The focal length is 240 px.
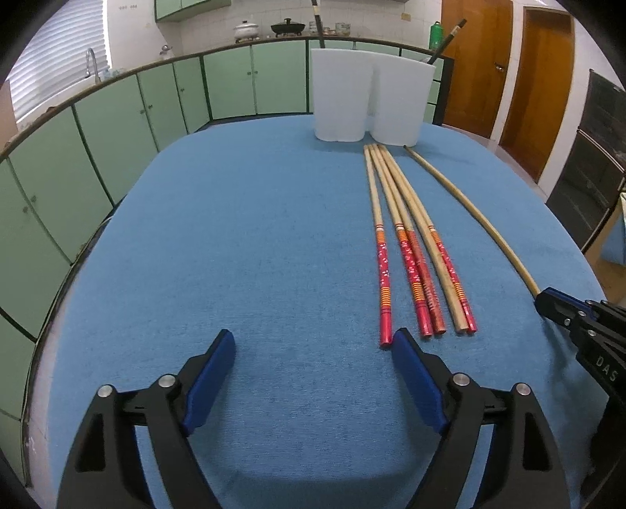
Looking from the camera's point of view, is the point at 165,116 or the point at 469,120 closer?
the point at 165,116

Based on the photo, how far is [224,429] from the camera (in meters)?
0.089

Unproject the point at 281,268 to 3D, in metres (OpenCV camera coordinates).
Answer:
(-0.019, 0.001, 0.148)

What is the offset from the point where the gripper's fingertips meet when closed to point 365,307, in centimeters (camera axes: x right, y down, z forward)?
(2.9, -1.2, 0.1)

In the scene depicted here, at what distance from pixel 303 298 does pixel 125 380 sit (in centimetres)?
12.2

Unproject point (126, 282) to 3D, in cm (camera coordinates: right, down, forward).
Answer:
(-14.0, 1.2, 14.0)

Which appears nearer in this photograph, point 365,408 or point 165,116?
point 365,408

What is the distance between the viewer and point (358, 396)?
0.330 feet

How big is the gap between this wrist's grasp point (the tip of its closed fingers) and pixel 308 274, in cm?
3.4

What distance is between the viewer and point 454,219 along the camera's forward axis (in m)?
0.181

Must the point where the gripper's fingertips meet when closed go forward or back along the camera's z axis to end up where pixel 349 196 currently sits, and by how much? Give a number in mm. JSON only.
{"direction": "forward", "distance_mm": 65}

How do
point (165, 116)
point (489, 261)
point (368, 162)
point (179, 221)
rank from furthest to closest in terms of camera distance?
1. point (165, 116)
2. point (368, 162)
3. point (179, 221)
4. point (489, 261)

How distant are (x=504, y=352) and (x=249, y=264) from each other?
17.5cm

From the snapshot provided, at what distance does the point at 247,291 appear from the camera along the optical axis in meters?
0.138

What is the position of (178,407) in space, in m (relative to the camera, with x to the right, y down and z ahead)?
(-0.045, 0.047, 0.061)

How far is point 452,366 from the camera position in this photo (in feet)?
0.349

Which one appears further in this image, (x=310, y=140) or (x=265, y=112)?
(x=265, y=112)

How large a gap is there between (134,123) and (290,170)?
146.3 centimetres

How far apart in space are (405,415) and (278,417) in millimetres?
60

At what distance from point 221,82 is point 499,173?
2231 millimetres

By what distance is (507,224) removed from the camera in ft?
0.601

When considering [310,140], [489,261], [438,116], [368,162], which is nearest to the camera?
[489,261]

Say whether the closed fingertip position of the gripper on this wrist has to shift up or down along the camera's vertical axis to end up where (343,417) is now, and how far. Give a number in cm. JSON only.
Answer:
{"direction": "down", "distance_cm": 3.5}

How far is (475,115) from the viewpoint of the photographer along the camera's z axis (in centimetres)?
184.3

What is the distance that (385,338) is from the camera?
0.115 m

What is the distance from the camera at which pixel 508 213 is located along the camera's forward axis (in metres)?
0.195

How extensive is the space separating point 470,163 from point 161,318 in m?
0.391
